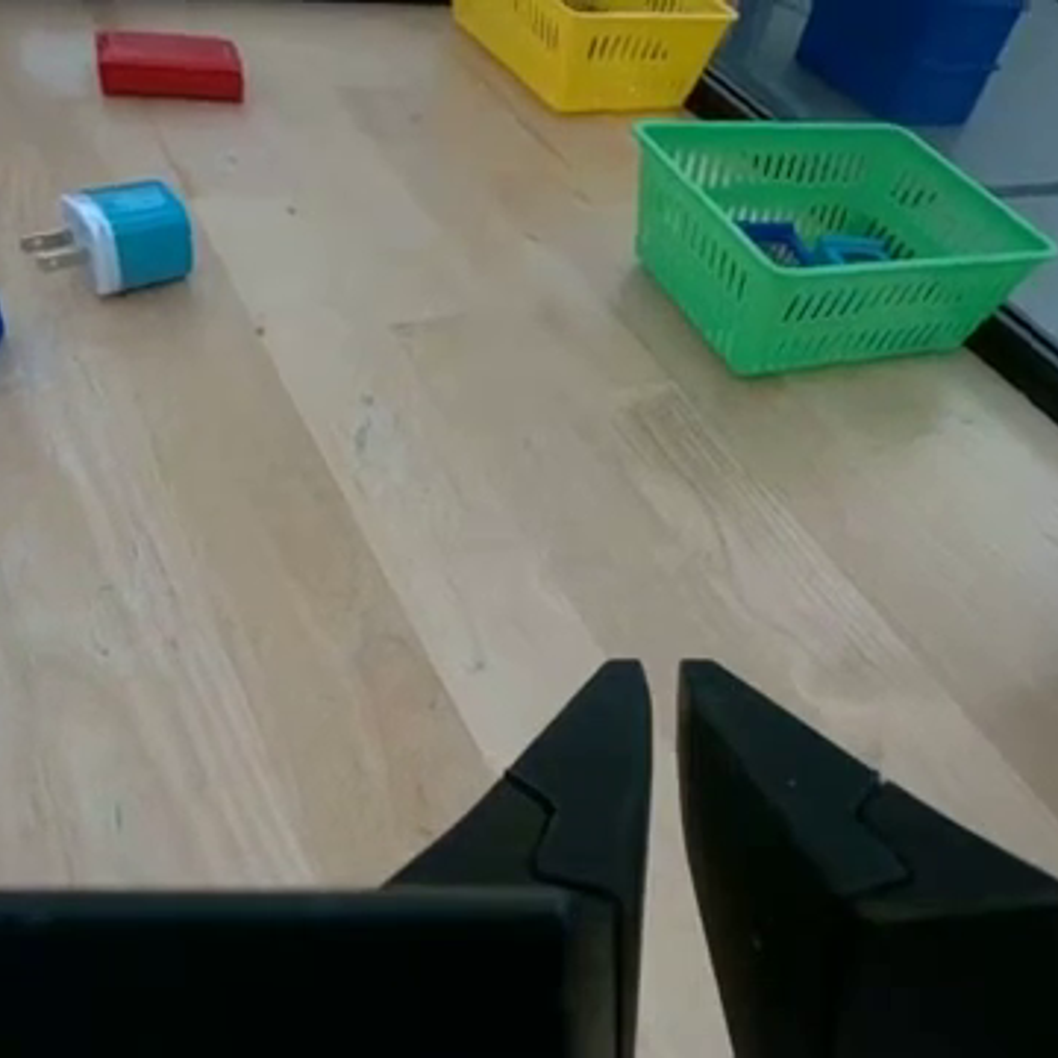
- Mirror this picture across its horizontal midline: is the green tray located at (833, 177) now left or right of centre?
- right
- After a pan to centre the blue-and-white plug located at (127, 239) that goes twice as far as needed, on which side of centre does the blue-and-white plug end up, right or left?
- right
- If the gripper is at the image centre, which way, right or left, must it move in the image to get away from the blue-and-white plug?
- right
